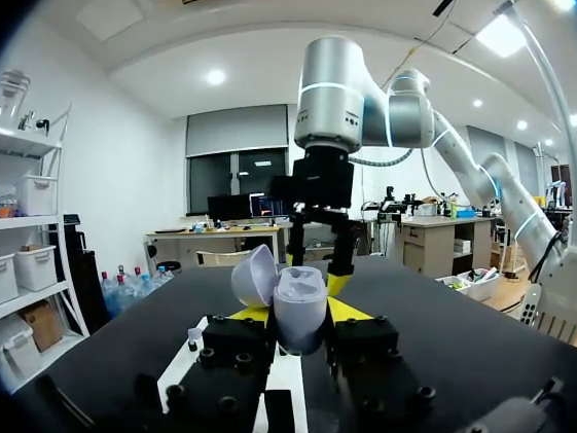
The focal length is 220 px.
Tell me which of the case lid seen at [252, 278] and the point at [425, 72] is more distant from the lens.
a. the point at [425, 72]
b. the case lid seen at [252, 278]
a. the point at [425, 72]
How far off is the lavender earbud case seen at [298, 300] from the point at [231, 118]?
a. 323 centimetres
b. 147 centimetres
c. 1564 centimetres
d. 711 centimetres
a. 323 centimetres
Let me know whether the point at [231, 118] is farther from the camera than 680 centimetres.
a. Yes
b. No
b. No
